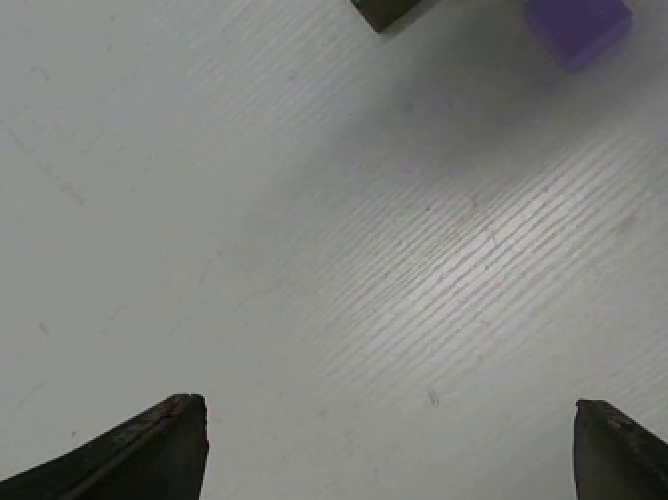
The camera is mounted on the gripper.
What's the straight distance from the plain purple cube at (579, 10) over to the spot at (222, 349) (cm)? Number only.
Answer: 20.3
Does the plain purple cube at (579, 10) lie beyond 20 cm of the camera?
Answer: Yes
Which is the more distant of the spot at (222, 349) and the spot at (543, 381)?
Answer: spot at (222, 349)
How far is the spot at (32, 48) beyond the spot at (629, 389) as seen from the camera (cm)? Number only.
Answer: 11.1
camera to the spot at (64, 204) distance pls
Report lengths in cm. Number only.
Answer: 38.6
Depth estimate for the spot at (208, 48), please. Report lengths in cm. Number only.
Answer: 36.9
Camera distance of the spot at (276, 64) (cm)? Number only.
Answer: 35.6
